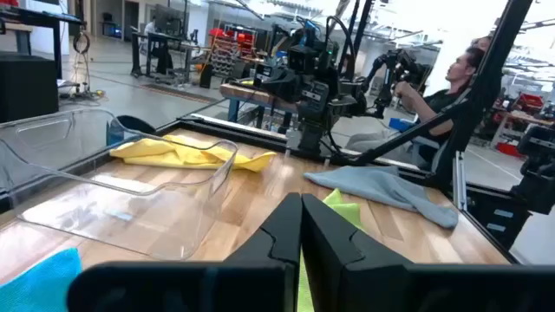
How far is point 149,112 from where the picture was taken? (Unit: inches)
~127.9 inches.
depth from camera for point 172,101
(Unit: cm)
~390.8 centimeters.
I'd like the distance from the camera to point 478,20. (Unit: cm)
~380.9 centimeters.
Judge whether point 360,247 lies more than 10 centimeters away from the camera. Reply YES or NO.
NO.
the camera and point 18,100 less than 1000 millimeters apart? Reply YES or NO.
NO.
